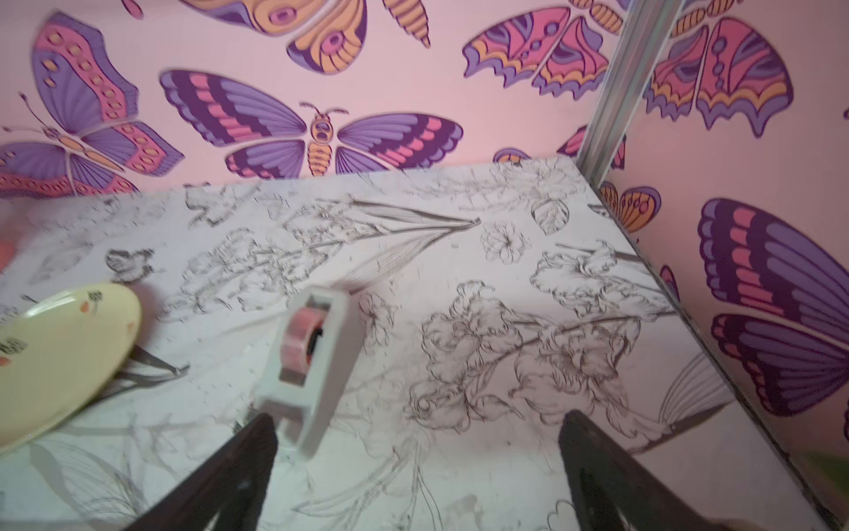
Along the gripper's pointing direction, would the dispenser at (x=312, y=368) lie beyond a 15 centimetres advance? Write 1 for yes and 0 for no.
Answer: 0
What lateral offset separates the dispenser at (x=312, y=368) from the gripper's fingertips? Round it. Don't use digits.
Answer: Left by eight centimetres.
